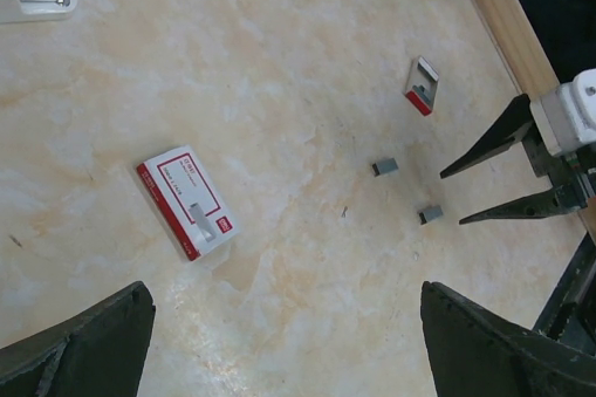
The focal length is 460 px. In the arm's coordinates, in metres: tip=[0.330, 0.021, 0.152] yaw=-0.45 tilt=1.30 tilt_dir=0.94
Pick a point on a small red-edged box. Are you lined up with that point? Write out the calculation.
Small red-edged box: pixel (193, 209)
Where the gripper would land if it went straight down: (153, 347)
Gap right in the picture: about 0.013 m
Gap up in the picture: about 0.086 m
Picture right, in the arm's axes = (cos(yaw), sin(yaw)) = (cos(-0.45), sin(-0.45)) = (0.900, -0.435)
Picture up, in the arm's axes = (-sin(yaw), cos(yaw)) = (0.435, 0.900)
Move = gap right * picture right + gap up * picture up = 0.013 * (0.900, -0.435) + 0.086 * (0.435, 0.900) = (0.049, 0.072) m
Goal = tip + move = (0.330, 0.021) + (0.049, 0.072) = (0.379, 0.093) m
Length of the move = sqrt(0.049^2 + 0.072^2) = 0.087 m
Lined up (within 0.02 m)? 0.087 >= 0.02, so no
